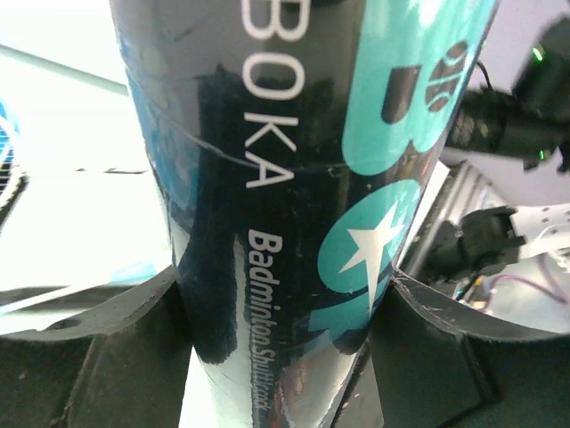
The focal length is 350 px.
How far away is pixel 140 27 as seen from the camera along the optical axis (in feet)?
0.172

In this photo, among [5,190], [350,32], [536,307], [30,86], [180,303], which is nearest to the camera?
[350,32]

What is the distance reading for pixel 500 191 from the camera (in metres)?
0.788

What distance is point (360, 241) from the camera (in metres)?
0.072

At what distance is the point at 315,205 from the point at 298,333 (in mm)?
40

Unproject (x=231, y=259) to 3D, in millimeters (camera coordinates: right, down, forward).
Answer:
(-12, 9, 75)

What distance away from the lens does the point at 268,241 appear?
6.9cm

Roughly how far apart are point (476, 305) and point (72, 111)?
70.1 centimetres

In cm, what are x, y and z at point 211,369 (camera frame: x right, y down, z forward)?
(-2.6, 5.2, 11.7)

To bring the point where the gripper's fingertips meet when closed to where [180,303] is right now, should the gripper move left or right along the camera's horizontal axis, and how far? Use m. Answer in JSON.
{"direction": "left", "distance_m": 0.032}

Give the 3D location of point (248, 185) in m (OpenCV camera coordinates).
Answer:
(-0.007, -0.006, 0.062)

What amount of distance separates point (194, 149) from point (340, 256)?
0.118 ft

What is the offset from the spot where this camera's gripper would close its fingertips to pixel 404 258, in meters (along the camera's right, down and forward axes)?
(0.201, 0.053, 0.442)

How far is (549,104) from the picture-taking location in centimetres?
27.6

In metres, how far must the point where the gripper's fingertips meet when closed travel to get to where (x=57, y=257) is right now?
0.355

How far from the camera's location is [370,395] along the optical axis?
44.9 cm

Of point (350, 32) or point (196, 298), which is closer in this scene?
point (350, 32)

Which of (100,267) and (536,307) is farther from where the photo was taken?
(536,307)

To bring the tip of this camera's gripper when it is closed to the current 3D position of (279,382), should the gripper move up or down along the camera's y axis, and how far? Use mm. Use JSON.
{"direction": "down", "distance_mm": 33}

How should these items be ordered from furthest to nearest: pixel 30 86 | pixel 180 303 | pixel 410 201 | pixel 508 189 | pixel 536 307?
pixel 508 189, pixel 536 307, pixel 30 86, pixel 180 303, pixel 410 201

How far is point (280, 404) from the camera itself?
115mm

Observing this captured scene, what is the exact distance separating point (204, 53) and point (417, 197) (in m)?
0.052

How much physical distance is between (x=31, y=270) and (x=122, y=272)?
9.7 centimetres

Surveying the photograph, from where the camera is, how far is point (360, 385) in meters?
0.451

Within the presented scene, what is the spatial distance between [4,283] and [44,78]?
30.0cm

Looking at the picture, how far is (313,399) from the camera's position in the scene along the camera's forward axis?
0.117 m
